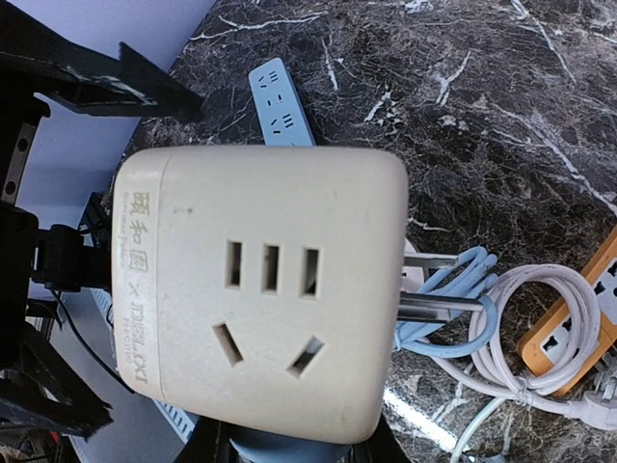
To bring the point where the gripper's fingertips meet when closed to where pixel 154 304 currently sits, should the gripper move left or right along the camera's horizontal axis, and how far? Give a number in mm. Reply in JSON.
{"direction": "left", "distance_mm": 28}

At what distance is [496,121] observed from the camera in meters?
0.24

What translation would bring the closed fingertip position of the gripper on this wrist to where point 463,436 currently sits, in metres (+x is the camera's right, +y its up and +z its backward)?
(0.124, -0.103, -0.104)

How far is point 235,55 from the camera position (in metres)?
0.43

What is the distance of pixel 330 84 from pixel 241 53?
17.4 cm

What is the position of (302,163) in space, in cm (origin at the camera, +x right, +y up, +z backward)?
(0.0, 1.1, -5.2)

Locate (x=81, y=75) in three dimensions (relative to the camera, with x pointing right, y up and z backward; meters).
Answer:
(-0.059, 0.042, -0.069)

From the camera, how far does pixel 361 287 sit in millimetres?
50

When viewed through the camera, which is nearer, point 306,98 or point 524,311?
point 524,311

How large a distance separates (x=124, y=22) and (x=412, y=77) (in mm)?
491

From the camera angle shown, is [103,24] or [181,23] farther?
[181,23]

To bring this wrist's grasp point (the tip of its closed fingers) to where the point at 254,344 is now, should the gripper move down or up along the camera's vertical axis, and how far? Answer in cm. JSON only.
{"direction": "up", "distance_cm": 3.3}

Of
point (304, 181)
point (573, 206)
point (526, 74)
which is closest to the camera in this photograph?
point (304, 181)

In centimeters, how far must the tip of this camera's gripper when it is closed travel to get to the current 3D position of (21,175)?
15.4

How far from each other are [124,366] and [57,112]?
0.57 meters

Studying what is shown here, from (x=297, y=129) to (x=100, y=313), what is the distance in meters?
0.45

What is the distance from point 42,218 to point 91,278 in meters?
0.26

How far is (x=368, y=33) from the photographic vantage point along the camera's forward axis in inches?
12.53

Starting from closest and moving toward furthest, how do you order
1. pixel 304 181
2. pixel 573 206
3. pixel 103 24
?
pixel 304 181 → pixel 573 206 → pixel 103 24

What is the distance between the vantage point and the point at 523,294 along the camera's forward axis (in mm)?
206

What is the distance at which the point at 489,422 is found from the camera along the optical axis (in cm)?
5.6

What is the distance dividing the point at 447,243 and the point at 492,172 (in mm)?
70

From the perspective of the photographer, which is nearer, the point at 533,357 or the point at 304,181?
the point at 304,181

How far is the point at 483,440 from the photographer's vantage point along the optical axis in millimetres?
191

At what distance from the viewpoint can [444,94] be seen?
0.27 m

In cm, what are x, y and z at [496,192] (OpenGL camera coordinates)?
(15.7, 3.2, -23.0)

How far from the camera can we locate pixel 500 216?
0.23 m
